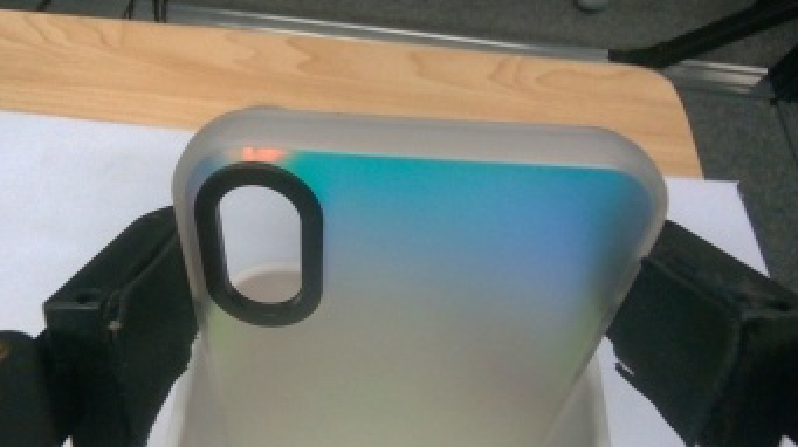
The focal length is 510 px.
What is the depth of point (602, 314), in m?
0.08
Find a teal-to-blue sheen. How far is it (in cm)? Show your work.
Pixel: (471, 207)
Opposite edges: (325, 226), (636, 243)
Size in the image = √((636 − 325)² + (243 − 226)²) = 311 px
True size ≈ 4.4 cm
Depth = focal length × true size ÷ size in the image = 510 × 4.4 ÷ 311 = 7.2 cm
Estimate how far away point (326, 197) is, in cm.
6.9
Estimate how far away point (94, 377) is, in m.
0.07
